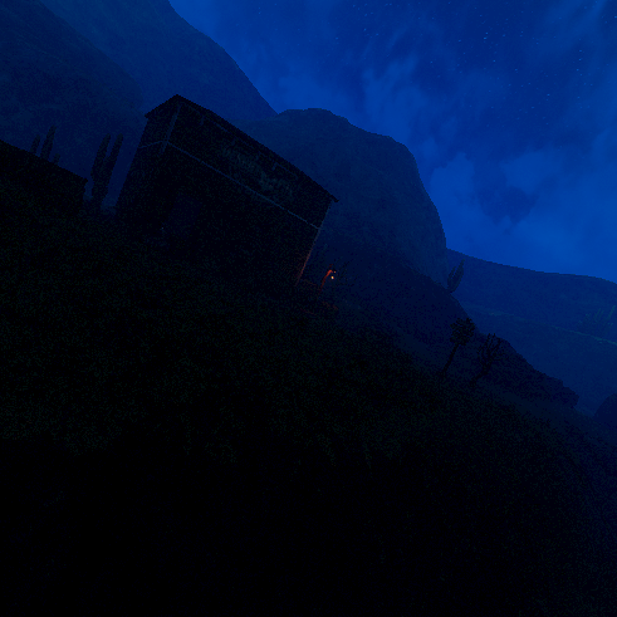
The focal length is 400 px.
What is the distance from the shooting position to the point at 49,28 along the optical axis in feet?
169

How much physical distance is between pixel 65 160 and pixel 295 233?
29.2m

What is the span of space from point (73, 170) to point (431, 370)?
3871cm

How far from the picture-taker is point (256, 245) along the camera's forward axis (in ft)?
79.8

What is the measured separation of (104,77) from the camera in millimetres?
58147

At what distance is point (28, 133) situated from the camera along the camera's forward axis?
4061cm

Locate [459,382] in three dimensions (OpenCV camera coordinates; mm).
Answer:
(8789, 4318, 22556)

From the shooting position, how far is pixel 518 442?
54.7 feet

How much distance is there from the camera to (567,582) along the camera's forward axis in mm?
12742

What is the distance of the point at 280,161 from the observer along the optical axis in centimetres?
2392

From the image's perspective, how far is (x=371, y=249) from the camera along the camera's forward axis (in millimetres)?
43740

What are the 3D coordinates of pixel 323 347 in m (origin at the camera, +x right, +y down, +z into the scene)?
(0.64, 1.55, 15.59)

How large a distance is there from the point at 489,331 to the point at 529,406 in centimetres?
4652

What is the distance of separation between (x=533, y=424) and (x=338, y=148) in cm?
5186

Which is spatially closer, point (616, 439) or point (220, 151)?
point (220, 151)

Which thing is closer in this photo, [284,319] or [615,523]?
[284,319]

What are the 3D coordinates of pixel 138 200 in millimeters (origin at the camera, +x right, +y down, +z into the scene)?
(-8498, -5395, 21350)

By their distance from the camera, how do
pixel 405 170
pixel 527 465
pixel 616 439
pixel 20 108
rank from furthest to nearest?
pixel 405 170, pixel 20 108, pixel 616 439, pixel 527 465

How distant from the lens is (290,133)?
63.6 meters

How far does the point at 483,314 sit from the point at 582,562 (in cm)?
6848

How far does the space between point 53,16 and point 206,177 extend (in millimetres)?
49874

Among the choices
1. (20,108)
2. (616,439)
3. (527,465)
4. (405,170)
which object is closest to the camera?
(527,465)
